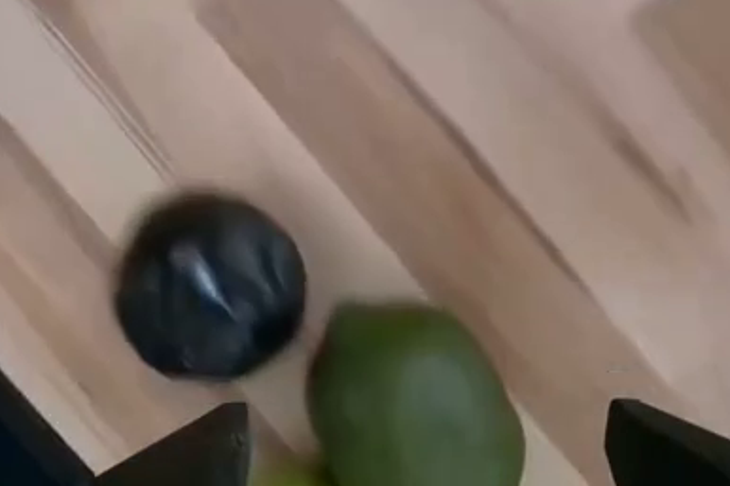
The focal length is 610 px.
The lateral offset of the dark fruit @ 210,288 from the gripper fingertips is 6.2 cm left.
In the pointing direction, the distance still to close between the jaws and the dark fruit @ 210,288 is 8.3 cm.
